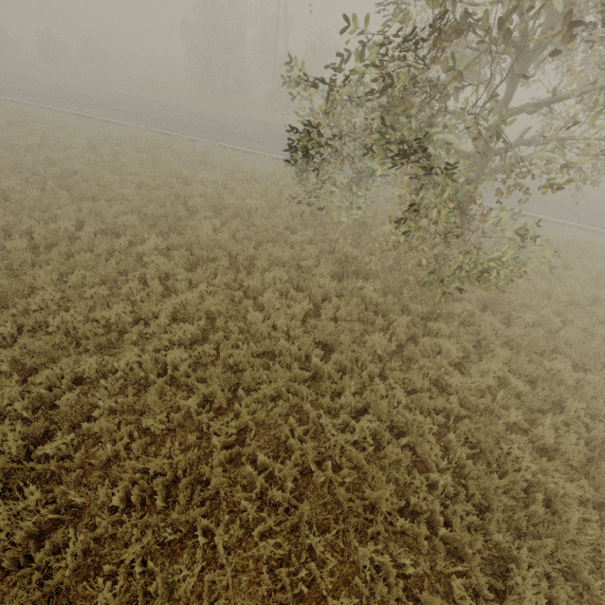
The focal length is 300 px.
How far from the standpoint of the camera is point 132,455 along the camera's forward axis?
4.63 metres

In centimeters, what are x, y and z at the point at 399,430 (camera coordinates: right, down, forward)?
(185, 244, 577)

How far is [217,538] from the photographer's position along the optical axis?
4094 mm

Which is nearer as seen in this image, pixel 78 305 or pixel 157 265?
pixel 78 305

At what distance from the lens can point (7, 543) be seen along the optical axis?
3794mm

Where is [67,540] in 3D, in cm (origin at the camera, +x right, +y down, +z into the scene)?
(-318, 324, 412)

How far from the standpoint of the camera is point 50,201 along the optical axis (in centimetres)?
1031

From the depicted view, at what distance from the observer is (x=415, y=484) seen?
468 centimetres

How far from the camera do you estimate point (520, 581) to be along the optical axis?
12.6 ft

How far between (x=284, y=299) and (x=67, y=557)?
6055 millimetres

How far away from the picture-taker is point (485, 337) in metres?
7.59

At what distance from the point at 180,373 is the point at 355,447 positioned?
11.7ft

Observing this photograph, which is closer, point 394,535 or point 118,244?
point 394,535

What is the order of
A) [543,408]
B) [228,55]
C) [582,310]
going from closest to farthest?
[543,408] → [582,310] → [228,55]

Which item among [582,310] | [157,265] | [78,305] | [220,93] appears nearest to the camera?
[78,305]

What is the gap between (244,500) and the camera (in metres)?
4.68

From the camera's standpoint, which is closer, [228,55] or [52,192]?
[52,192]

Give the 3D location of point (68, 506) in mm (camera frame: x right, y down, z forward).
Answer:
(-3384, 2959, 4396)

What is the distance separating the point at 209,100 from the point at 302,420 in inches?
1148

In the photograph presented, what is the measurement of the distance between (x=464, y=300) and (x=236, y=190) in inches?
360
